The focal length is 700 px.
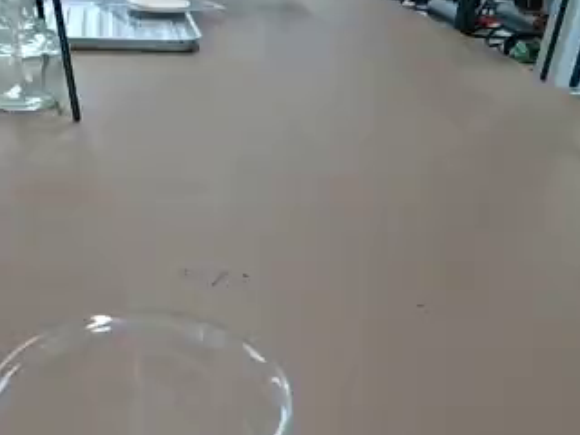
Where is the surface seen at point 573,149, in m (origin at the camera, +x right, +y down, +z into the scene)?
(0.212, -0.051, 0.567)

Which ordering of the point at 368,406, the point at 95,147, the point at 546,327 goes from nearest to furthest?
the point at 368,406, the point at 546,327, the point at 95,147

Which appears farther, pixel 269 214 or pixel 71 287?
pixel 269 214

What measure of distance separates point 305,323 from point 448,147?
10.68 inches

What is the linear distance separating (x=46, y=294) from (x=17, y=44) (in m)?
0.263

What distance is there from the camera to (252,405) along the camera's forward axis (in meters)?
0.244

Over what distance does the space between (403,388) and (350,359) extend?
0.024m

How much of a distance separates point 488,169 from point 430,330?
0.721ft

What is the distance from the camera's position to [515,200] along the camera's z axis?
0.461 meters

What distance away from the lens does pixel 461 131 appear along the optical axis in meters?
0.575

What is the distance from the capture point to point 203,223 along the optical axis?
1.249 feet

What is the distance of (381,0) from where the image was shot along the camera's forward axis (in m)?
1.153

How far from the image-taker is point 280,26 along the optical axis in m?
0.887

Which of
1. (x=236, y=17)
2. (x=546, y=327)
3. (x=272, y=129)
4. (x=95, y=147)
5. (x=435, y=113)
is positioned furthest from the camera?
(x=236, y=17)

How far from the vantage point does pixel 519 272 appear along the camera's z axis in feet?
1.226

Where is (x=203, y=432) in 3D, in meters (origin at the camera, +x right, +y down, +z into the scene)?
(-0.028, 0.071, 0.227)

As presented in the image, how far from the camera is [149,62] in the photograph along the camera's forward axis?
0.674 meters

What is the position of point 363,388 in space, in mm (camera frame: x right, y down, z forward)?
(27, 66, 273)

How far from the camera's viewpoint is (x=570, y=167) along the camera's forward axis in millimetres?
528

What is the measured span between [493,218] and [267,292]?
17.1 centimetres

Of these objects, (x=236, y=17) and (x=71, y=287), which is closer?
(x=71, y=287)

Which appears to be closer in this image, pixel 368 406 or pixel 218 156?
pixel 368 406

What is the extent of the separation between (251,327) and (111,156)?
20.1cm
